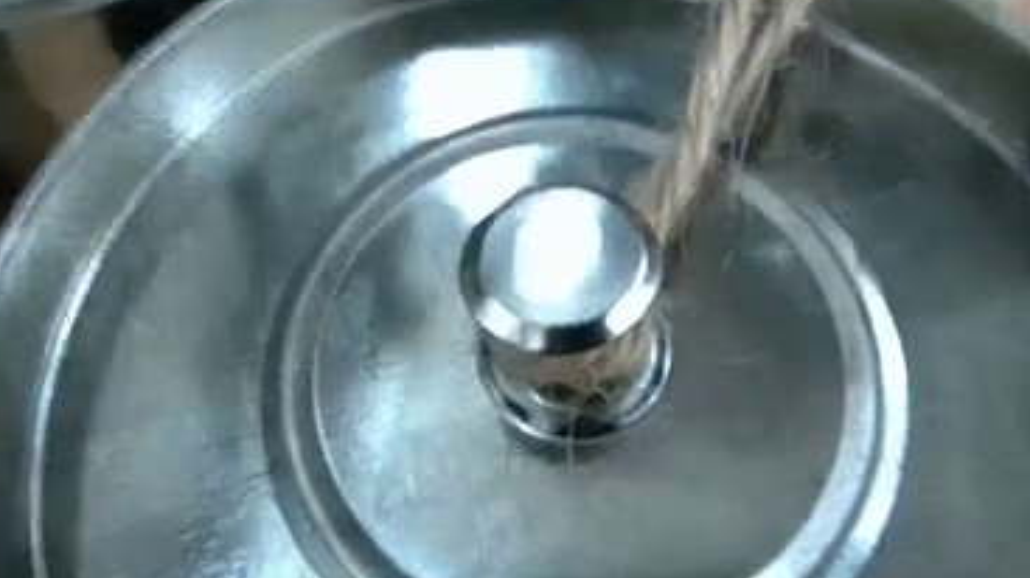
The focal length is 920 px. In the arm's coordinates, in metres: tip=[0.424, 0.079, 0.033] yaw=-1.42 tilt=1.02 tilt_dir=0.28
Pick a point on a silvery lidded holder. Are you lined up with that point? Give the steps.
Silvery lidded holder: at (562, 312)
Where the gripper would land, going straight down: (578, 322)
Offset right in the picture ≈ 0.002 m
Offset up in the picture ≈ -0.015 m
Picture right, in the arm's axes = (cos(yaw), sin(yaw)) = (cos(-1.42), sin(-1.42)) = (0.150, -0.989)
Picture up, in the arm's axes = (-sin(yaw), cos(yaw)) = (0.989, 0.150)
Move = offset right × picture right + offset up × picture up = 0.002 × (0.150, -0.989) + (-0.015) × (0.989, 0.150) = (-0.015, -0.004) m
New position = tip + move = (0.424, 0.079) + (-0.015, -0.004) = (0.409, 0.075) m
Length of the move = √((-0.015)² + (-0.004)²) = 0.016 m
Lined up (within 0.02 m)? 0.016 < 0.02, so yes
